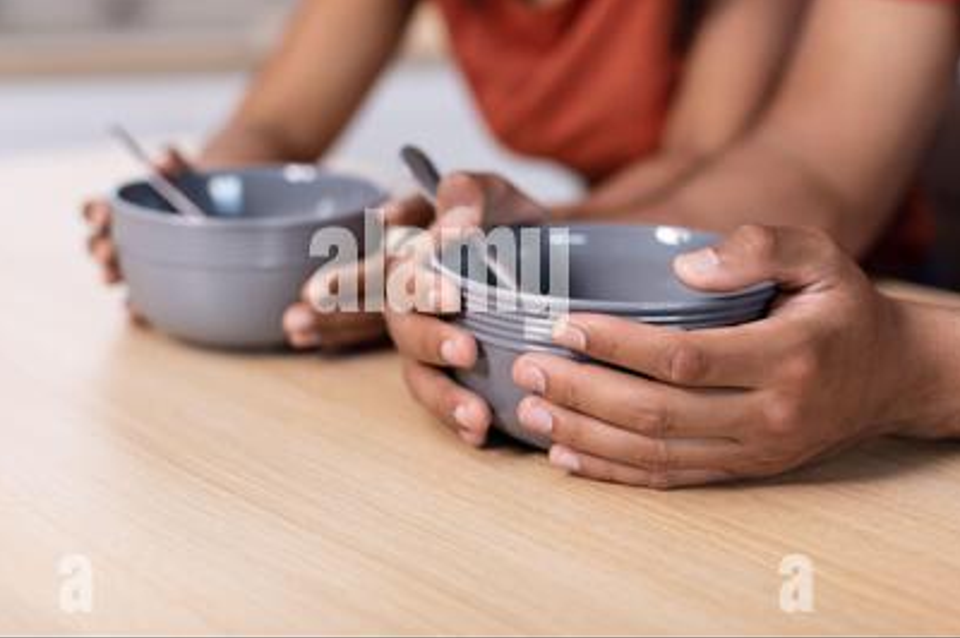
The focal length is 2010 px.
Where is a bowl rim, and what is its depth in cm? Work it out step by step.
Pixel: (603, 303)
Endpoints: (433, 267), (776, 286)
Size in pixels = sqrt((776 - 433)**2 + (286 - 267)**2) = 344 px
Real size ~ 13.6 cm
Distance = focal length * real size / size in pixels = 2010 * 13.6 / 344 = 79.5 cm
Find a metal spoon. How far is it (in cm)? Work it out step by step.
Pixel: (433, 195)
Endpoints: (404, 147), (514, 291)
Size in pixels = sqrt((514 - 404)**2 + (291 - 147)**2) = 181 px
Real size ~ 8.2 cm
Distance = focal length * real size / size in pixels = 2010 * 8.2 / 181 = 91.1 cm
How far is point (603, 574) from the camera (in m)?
0.72
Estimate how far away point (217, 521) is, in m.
0.76
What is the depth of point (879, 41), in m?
1.05
